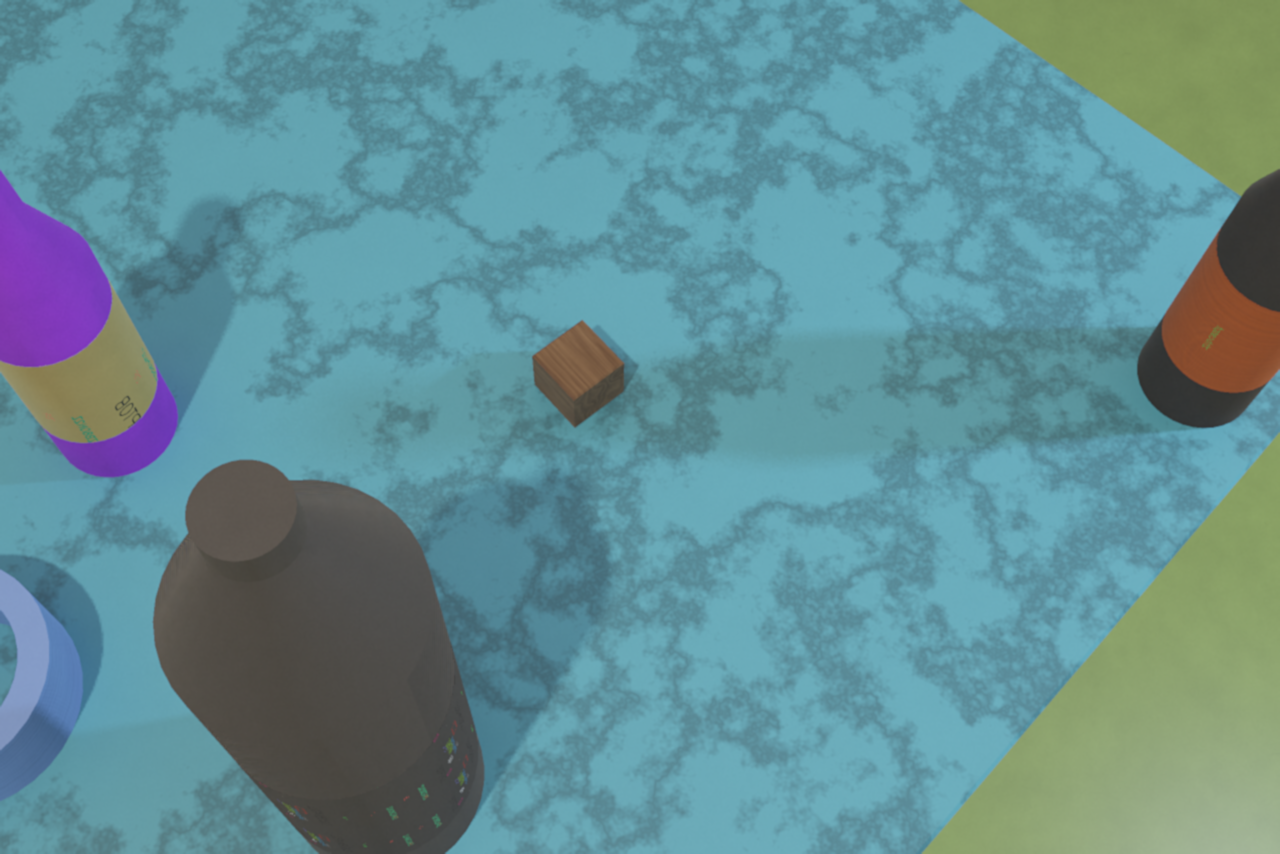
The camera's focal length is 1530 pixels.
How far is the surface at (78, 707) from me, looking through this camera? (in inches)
~27.7 inches
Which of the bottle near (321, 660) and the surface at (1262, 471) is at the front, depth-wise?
The bottle near (321, 660)
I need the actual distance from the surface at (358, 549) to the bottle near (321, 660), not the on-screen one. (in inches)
~1.3 inches
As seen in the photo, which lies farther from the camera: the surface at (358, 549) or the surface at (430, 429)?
The surface at (430, 429)
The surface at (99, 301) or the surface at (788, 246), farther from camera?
The surface at (788, 246)
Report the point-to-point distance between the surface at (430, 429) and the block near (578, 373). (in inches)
~3.3 inches
